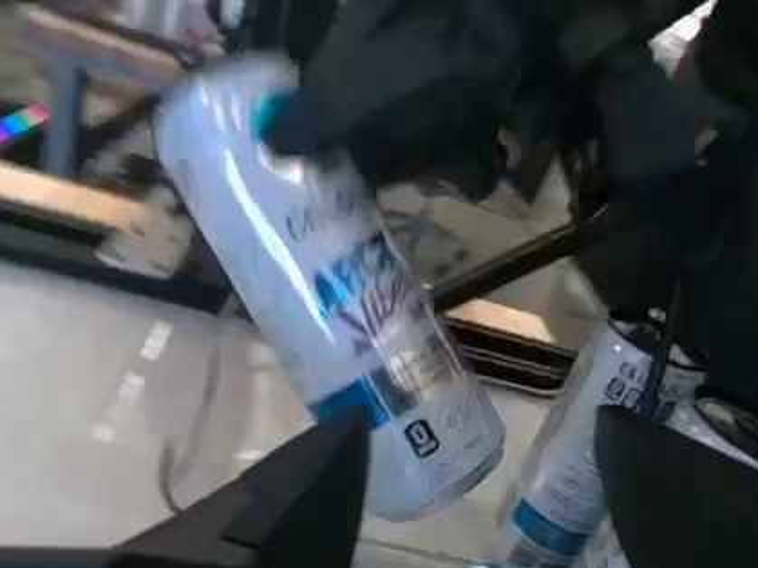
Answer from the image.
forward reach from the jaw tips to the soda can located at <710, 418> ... 0.108m
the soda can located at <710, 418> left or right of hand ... right
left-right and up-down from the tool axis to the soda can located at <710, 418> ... right: 0.096m; down: 0.056m
